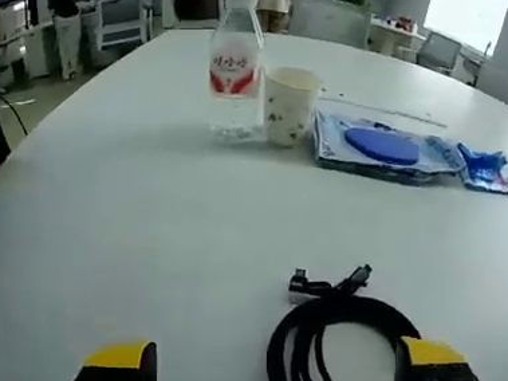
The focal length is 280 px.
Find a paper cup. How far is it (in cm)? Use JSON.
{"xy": [291, 89], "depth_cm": 26.1}
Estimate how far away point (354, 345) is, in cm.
17.1
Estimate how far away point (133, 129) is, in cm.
31.9
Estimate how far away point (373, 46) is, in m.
3.005
